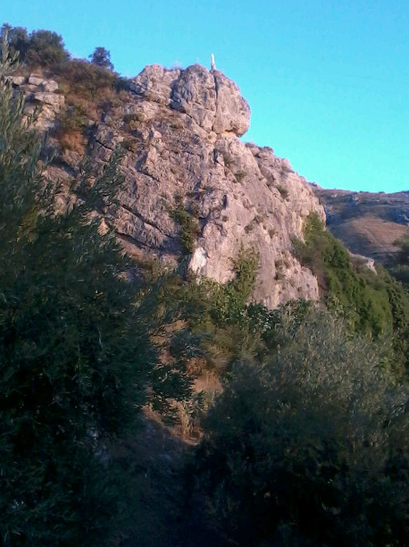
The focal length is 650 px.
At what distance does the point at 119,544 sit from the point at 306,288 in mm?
11575

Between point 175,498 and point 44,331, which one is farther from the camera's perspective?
point 175,498

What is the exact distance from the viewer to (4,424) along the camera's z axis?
15.7ft

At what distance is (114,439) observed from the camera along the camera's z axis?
6157 mm

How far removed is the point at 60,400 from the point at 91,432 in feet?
2.43

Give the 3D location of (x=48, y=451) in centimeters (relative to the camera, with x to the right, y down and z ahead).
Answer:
(-126, 144, 525)

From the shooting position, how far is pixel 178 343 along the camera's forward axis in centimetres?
659

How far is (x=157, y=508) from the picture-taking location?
364 inches

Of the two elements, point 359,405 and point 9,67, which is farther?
point 359,405

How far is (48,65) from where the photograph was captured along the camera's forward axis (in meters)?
19.0

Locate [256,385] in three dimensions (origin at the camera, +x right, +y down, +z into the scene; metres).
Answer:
(0.69, 1.48, 8.59)

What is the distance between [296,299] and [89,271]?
1229 cm

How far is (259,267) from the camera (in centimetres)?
1655

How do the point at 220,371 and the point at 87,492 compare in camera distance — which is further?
the point at 220,371

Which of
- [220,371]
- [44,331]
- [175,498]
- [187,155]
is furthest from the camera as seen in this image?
[187,155]

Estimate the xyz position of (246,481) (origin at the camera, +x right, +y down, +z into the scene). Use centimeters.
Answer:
(51, 255, 800)

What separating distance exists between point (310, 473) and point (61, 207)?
13.8 ft

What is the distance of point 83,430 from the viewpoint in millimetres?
5608

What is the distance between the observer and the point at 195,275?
15006 millimetres

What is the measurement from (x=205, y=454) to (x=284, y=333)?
2780 mm

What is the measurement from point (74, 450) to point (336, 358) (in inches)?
187

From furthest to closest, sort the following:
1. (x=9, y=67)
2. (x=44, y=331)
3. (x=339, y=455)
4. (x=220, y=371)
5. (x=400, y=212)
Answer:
(x=400, y=212), (x=220, y=371), (x=339, y=455), (x=9, y=67), (x=44, y=331)

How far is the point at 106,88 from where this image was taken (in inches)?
724
